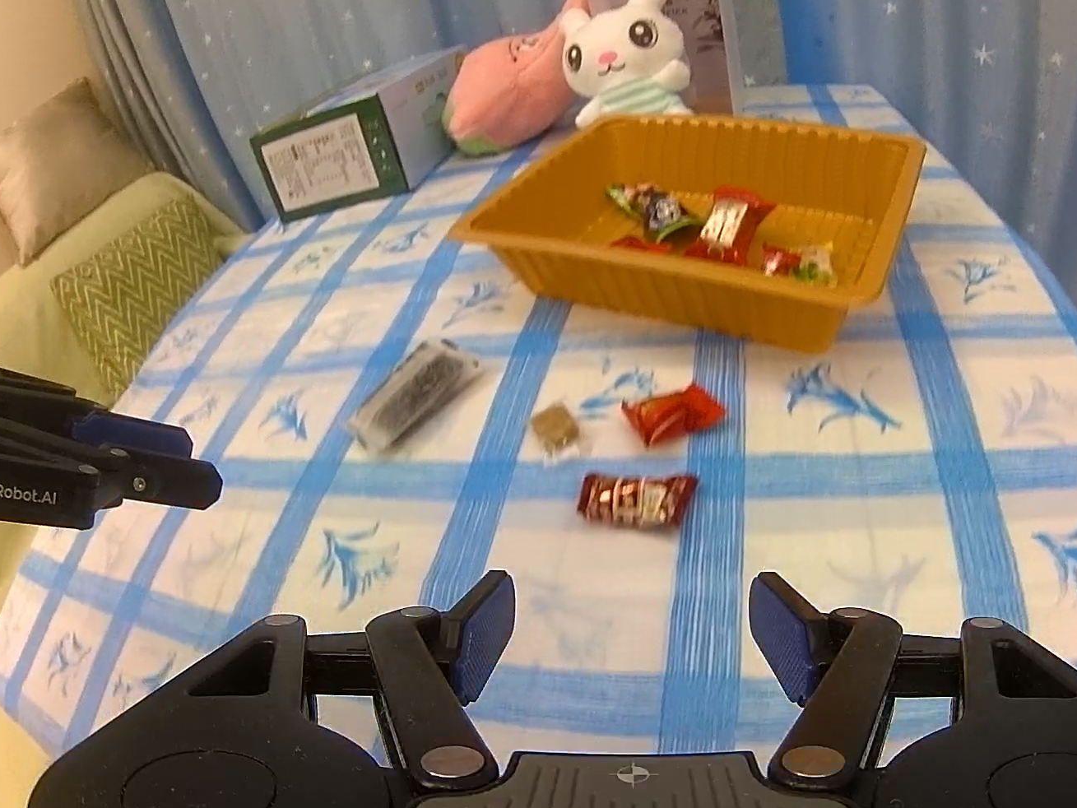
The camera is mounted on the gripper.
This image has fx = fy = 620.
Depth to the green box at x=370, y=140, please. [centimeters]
58.0 centimeters.
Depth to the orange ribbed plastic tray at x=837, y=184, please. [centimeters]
41.2 centimeters.
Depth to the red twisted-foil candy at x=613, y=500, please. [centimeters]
27.4 centimeters.
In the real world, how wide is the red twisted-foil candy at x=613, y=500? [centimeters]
Around 2.2 centimeters, I'd say.
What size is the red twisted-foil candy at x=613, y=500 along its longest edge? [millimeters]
50 millimeters.
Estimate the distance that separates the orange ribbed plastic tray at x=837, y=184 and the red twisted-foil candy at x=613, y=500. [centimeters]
~30.2 centimeters
